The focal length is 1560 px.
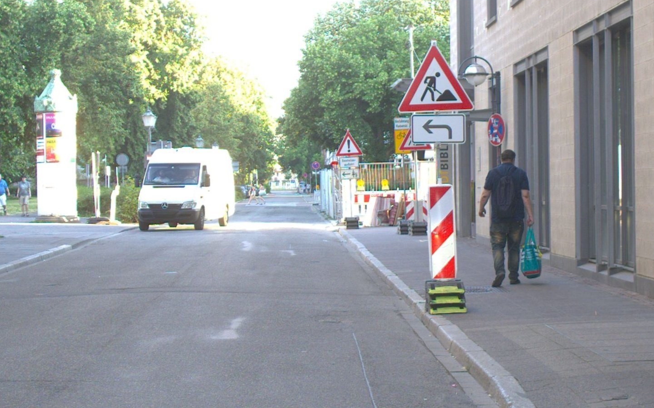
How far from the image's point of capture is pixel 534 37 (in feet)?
88.9

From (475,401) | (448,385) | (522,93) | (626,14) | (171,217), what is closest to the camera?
(475,401)

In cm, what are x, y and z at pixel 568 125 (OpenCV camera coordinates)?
(363, -118, 2356)

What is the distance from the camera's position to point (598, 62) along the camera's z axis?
21799mm

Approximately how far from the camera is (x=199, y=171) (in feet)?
156

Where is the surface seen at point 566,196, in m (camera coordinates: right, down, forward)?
(3.65, -0.11, 23.80)

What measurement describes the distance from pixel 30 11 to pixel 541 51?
50198 millimetres

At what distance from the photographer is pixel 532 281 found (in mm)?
20987

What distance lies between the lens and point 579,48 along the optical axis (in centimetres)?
2262

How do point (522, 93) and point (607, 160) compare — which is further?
point (522, 93)

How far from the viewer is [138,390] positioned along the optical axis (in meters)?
11.2

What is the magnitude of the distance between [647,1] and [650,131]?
4.91 feet

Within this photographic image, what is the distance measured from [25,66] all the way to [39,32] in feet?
9.12

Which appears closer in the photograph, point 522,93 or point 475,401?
point 475,401

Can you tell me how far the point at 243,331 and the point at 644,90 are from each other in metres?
5.74

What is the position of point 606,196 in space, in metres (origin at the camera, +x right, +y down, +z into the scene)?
(3.89, -0.11, 21.78)

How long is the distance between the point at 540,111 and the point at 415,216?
852 inches

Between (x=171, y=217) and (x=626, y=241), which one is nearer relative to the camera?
(x=626, y=241)

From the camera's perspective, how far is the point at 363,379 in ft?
39.7

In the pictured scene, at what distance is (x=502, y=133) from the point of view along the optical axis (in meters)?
29.1

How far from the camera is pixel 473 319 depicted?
16552 millimetres

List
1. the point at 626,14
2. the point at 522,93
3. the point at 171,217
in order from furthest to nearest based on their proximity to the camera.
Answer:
the point at 171,217 > the point at 522,93 > the point at 626,14

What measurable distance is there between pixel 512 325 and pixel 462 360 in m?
1.83
